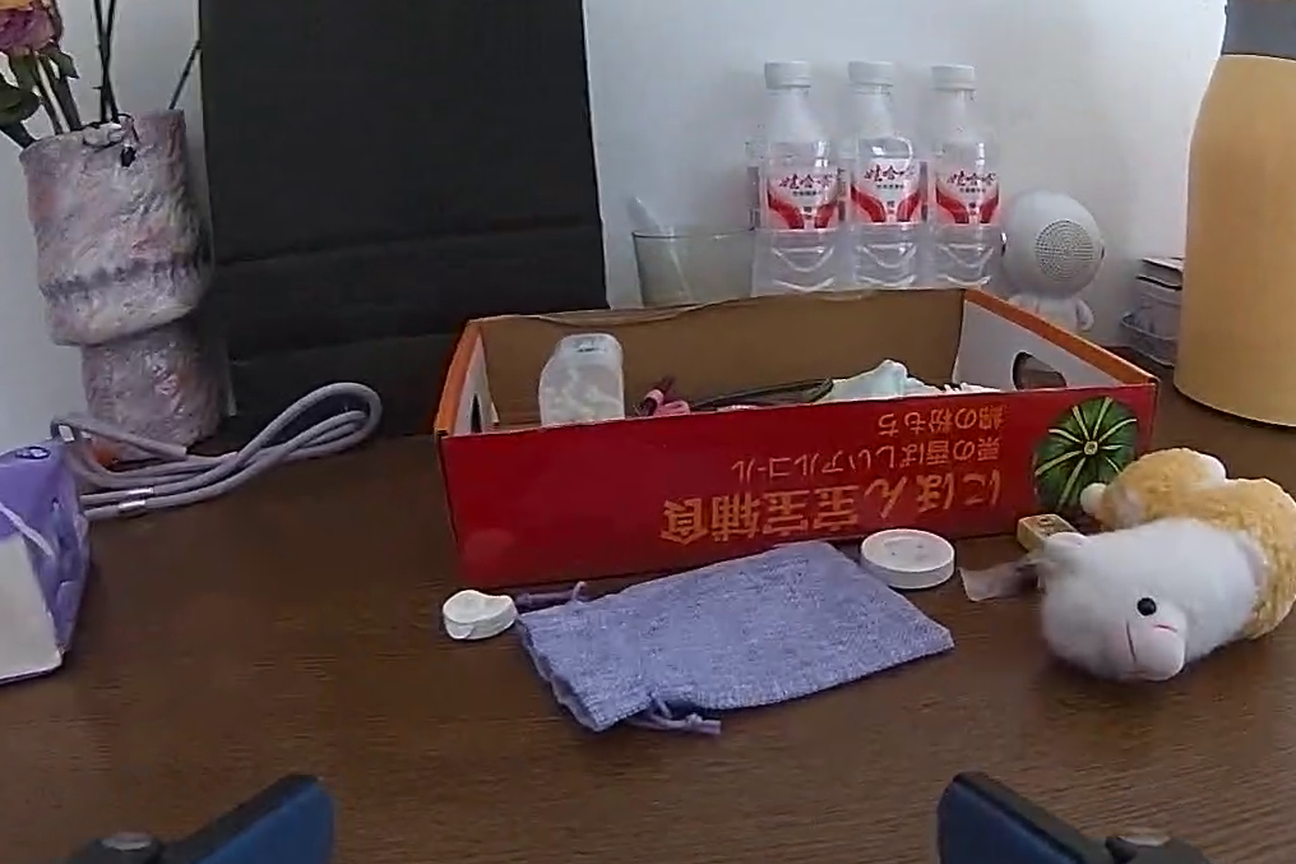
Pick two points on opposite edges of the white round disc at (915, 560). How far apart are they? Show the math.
Actual size ≈ 4.0 cm
Endpoints: (860, 560), (954, 560)
Size in pixels = 954 - 860 = 94 px
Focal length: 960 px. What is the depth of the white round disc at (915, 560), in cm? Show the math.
Distance from the camera = focal length * actual size / size in pixels = 960 * 4.0 / 94 = 40.9 cm
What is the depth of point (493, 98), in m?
0.534
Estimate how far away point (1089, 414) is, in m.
0.399
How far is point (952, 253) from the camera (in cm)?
64.9
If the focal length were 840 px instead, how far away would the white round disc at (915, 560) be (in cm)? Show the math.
Distance from the camera = focal length * actual size / size in pixels = 840 * 4.0 / 94 = 35.7 cm
